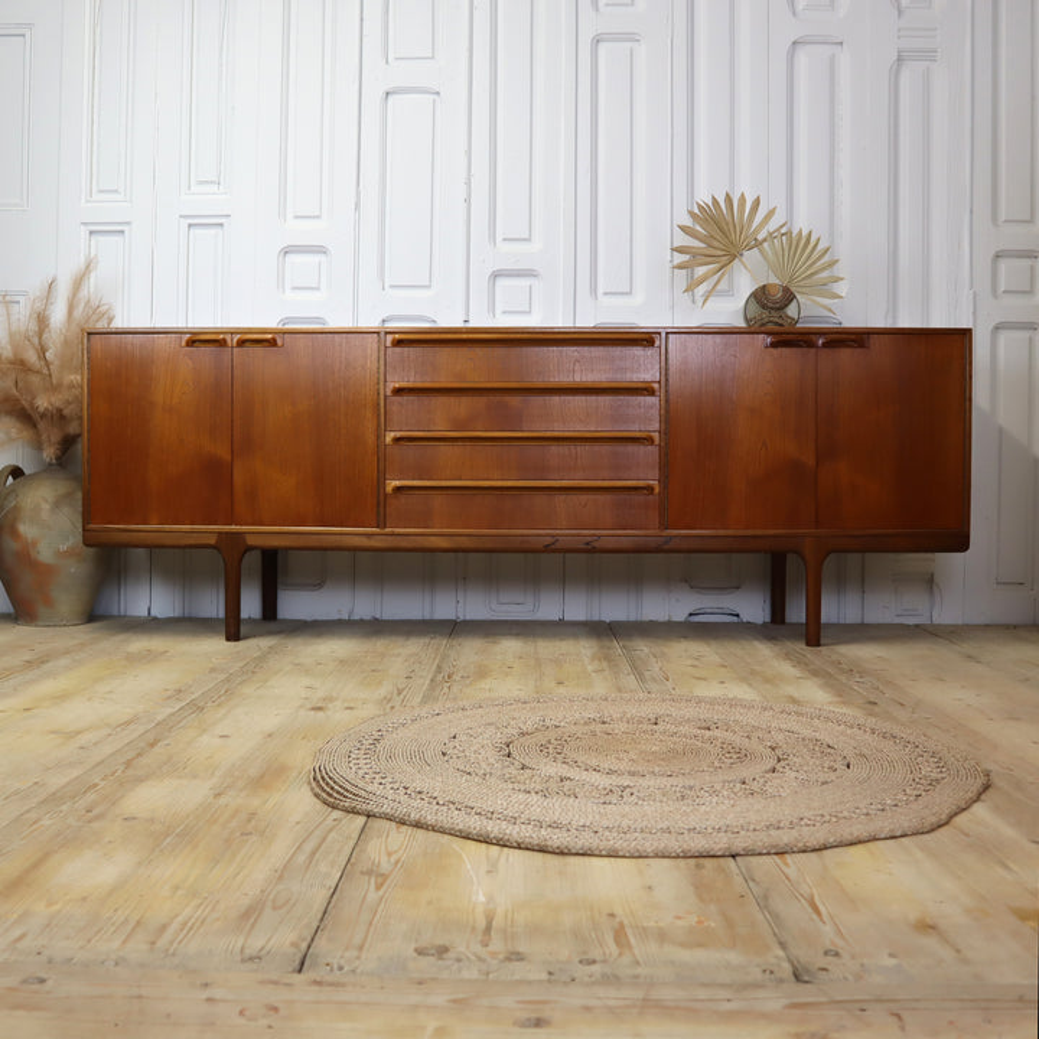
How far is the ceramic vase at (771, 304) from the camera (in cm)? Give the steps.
Endpoints: (744, 305), (800, 305)
Actual size ≈ 15.0 cm
Apparent size = 800 - 744 = 56 px
Focal length ≈ 1030 px
Depth = focal length × actual size / apparent size = 1030 × 15.0 / 56 = 275.9 cm
